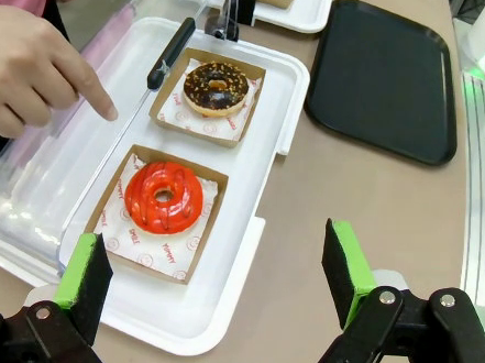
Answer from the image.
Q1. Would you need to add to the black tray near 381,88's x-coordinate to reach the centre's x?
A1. No

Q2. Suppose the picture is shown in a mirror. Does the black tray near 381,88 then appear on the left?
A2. Yes

